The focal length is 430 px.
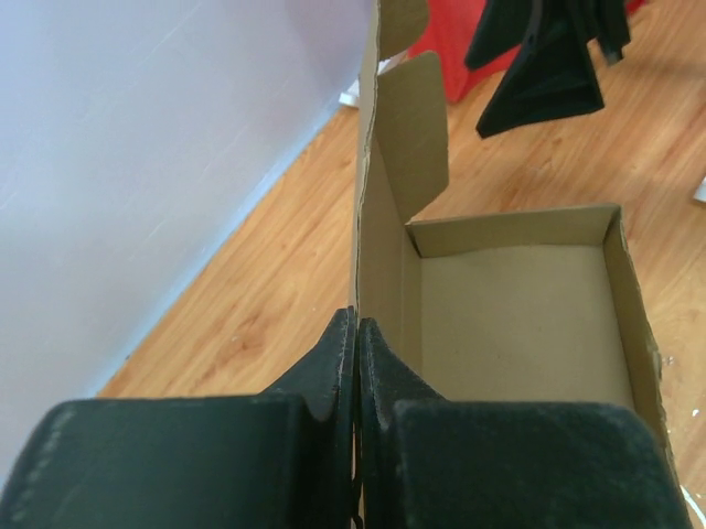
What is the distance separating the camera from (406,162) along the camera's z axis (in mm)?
315

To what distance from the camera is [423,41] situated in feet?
1.666

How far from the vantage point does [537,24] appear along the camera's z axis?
0.244 metres

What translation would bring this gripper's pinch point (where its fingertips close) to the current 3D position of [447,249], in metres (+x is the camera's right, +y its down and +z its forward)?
(0.092, -0.038, 0.301)

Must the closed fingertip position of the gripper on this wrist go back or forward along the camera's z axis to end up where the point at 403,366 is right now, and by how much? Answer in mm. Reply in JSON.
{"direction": "back", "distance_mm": 53}

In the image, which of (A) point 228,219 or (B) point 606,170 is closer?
(B) point 606,170

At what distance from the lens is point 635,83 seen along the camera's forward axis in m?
0.505

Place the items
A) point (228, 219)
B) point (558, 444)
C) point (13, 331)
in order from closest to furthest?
1. point (558, 444)
2. point (13, 331)
3. point (228, 219)

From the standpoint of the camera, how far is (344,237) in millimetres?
558

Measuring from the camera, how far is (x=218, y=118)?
1.872ft

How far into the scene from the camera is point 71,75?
43.8 centimetres

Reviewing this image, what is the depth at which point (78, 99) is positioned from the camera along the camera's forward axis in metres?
0.451

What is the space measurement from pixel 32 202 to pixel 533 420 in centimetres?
57.0

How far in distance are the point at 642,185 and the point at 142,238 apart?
1.950 feet

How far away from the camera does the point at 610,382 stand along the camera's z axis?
1.166 ft

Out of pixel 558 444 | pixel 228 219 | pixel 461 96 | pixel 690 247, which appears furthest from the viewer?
pixel 228 219

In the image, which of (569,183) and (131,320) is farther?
(131,320)

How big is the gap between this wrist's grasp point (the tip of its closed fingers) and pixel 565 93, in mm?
223

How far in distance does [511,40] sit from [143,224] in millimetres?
474

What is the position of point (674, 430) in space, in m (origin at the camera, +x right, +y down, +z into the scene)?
(0.253, 0.130, 0.341)

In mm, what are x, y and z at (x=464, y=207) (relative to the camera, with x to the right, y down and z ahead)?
(125, -72, 512)

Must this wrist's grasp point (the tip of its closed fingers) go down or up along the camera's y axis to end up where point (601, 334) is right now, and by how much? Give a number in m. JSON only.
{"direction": "down", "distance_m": 0.039}

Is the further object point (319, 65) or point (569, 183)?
point (319, 65)

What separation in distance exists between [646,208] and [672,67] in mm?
200

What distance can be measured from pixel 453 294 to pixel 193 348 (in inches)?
13.69

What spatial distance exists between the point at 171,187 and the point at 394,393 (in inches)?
22.11

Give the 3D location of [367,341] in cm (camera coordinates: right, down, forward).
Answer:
(0.2, 1.9, 11.3)
